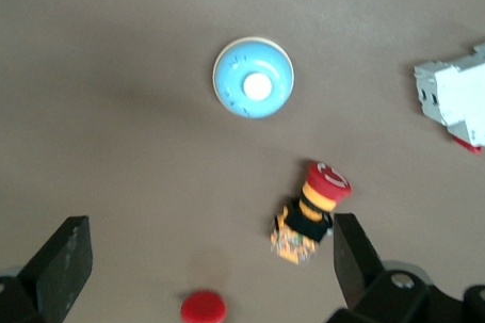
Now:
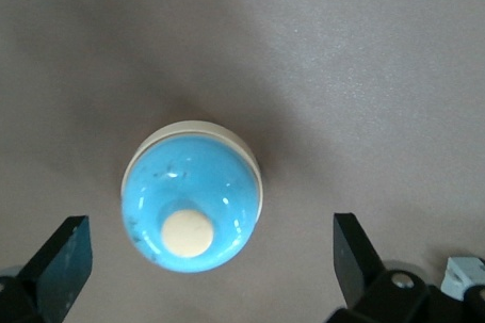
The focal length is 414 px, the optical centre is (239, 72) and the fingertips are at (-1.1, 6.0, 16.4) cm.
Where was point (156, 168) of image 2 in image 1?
[230, 62]
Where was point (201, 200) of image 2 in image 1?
[259, 69]
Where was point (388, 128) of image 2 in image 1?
[349, 2]
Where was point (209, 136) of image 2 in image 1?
[252, 40]
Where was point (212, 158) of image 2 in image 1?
[258, 49]
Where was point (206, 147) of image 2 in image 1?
[253, 45]
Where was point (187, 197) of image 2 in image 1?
[252, 70]
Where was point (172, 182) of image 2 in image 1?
[241, 66]
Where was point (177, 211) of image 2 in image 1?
[249, 76]
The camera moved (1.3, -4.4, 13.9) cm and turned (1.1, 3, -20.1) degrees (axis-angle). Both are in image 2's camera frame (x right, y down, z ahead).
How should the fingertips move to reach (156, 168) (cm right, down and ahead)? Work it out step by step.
Same point in image 1: (230, 62)
Lens distortion: small
Without the rotation = (230, 62) rotated by (-1.1, -3, 20.1) degrees = (211, 64)
Parallax in y = 64 - 168 = -104 px
Pixels from centre = 64 - 72 = -8 px
Depth = (focal length * move down - pixels from centre * move ahead) / parallax = (414 * (-4.4) - (-8) * 13.9) / (-104) = (-1821.6 - (-111.2)) / (-104) = -1710.4 / (-104) = 16.4 cm
Right of the camera = (x - centre x) * depth / focal length = (156 - 239) * 16.4 / 414 = -3.3 cm
Down from the camera = (y - centre y) * depth / focal length = (168 - 72) * 16.4 / 414 = 3.8 cm
Offset = (right, down, depth) - fingertips = (-3.3, 3.8, 16.4) - (-1.1, 6.0, 16.4) = (-2.2, -2.2, 0.0) cm
Would closing now pinch that exact spot? no
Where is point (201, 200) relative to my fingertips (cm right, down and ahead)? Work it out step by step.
Same point in image 1: (259, 69)
Lens distortion: small
Without the rotation = (259, 69) rotated by (-1.1, -3, 20.1) degrees = (236, 80)
Parallax in y = 80 - 200 = -120 px
Pixels from centre = 80 - 72 = 8 px
Depth = (focal length * move down - pixels from centre * move ahead) / parallax = (414 * (-4.4) - 8 * 13.9) / (-120) = (-1821.6 - 111.2) / (-120) = -1932.8 / (-120) = 16.1 cm
Right of the camera = (x - centre x) * depth / focal length = (201 - 239) * 16.1 / 414 = -1.5 cm
Down from the camera = (y - centre y) * depth / focal length = (200 - 72) * 16.1 / 414 = 5.0 cm
Offset = (right, down, depth) - fingertips = (-1.5, 5.0, 16.1) - (-1.1, 6.0, 16.4) = (-0.4, -1.0, -0.3) cm
Would closing now pinch that exact spot? yes
